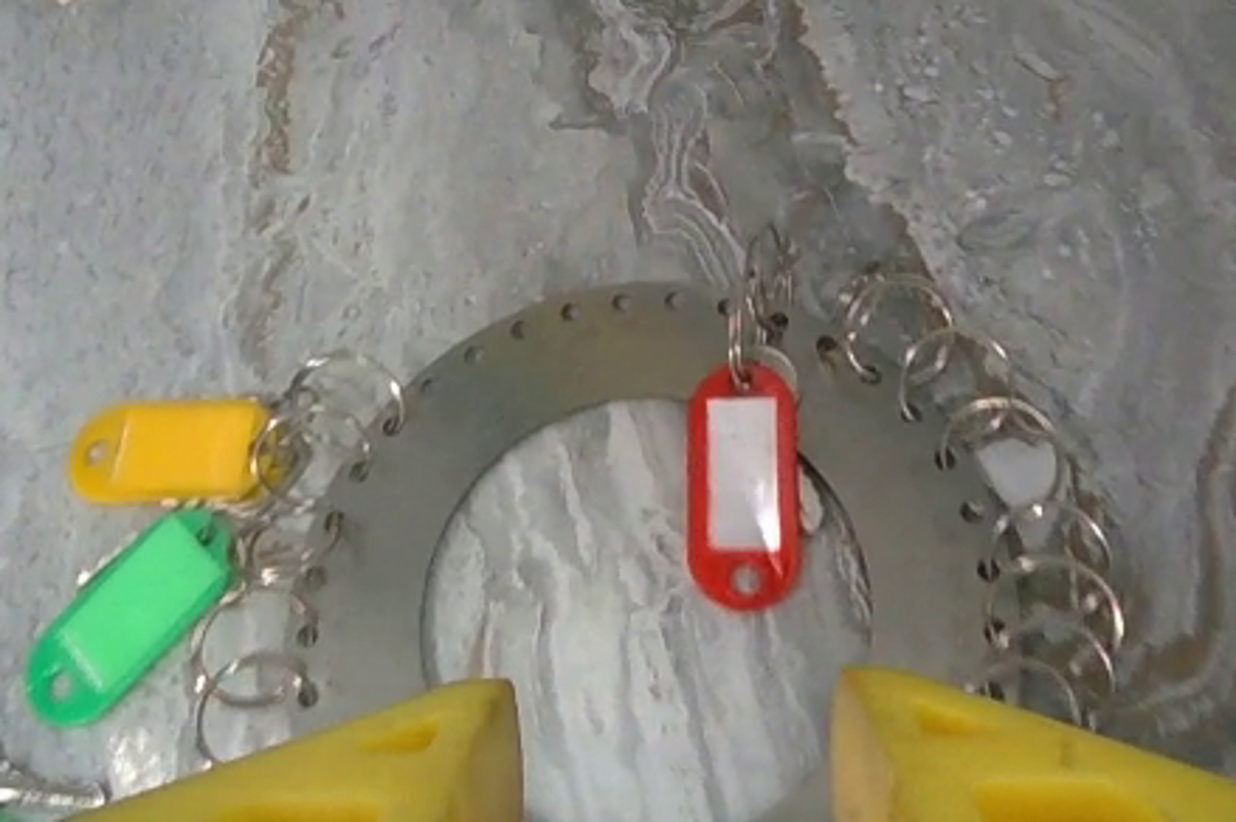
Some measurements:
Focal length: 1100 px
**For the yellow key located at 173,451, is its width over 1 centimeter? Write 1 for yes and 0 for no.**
1

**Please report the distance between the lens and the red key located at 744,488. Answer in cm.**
Its depth is about 21.6 centimeters.

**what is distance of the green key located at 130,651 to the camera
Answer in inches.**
Roughly 8.4 inches.

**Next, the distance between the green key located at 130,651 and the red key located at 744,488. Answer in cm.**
About 12.4 centimeters.

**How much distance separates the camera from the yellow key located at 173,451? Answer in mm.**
The camera is 229 millimeters from the yellow key located at 173,451.

